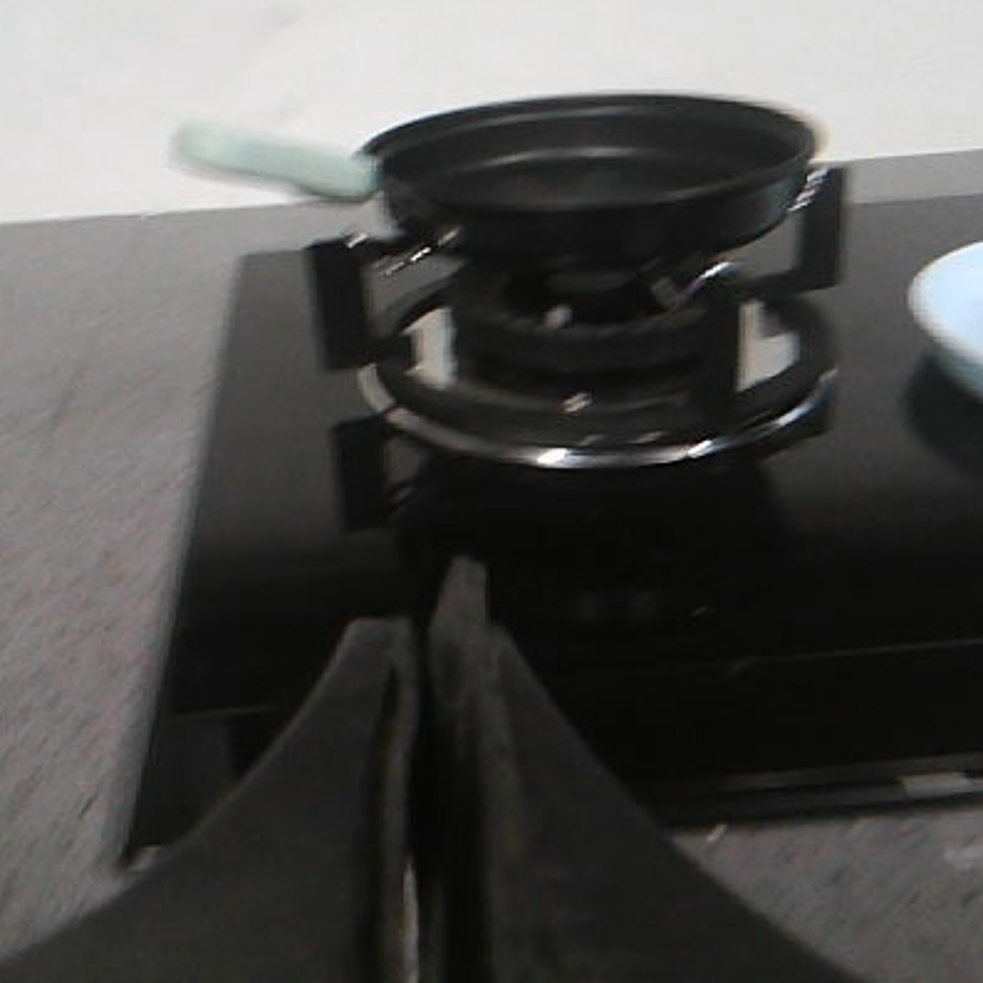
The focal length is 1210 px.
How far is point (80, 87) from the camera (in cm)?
67.3
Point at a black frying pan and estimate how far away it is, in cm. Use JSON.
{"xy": [568, 179], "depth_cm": 50.0}
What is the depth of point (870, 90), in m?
0.709
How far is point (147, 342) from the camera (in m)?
0.534
